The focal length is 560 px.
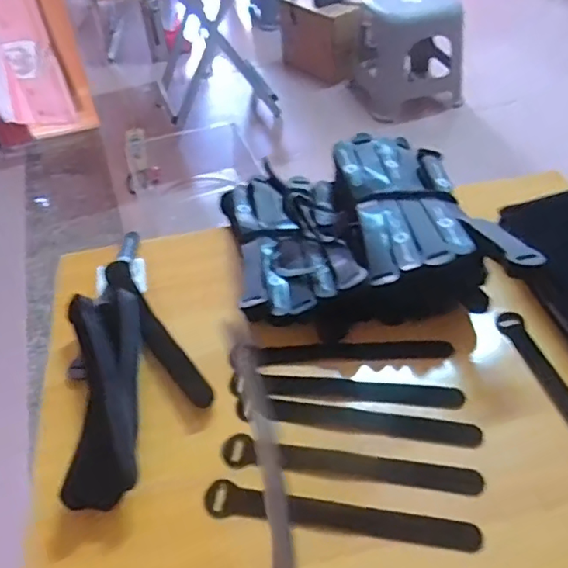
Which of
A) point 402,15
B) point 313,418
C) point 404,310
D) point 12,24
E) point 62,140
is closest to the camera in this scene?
point 313,418

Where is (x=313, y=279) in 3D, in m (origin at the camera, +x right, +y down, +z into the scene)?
(0.028, -0.004, 0.519)

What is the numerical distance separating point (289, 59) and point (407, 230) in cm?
163.6

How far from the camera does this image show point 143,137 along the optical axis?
1663 mm

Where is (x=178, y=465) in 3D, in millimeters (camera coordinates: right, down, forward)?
(-82, 141, 438)

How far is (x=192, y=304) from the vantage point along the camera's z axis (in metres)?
0.55

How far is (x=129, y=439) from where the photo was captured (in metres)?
0.42

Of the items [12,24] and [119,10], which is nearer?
[12,24]

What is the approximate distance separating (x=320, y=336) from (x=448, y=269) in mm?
132

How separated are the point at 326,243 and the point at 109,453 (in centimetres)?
26.8

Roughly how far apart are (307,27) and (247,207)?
57.71 inches

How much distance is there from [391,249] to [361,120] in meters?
1.49

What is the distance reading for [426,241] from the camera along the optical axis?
1.617ft

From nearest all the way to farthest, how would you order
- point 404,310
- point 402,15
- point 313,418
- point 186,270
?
point 313,418 → point 404,310 → point 186,270 → point 402,15

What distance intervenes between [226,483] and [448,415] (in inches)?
7.29

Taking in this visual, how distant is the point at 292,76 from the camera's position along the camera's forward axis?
201.4cm

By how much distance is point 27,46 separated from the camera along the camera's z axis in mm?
1489

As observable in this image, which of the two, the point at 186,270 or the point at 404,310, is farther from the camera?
the point at 186,270

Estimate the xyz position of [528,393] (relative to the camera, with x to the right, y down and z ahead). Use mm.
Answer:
(206, 93, 474)

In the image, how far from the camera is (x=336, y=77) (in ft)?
6.30

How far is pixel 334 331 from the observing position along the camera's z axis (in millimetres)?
513

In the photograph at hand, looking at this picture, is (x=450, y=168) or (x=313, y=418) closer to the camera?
(x=313, y=418)

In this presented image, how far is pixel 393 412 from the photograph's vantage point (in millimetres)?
463
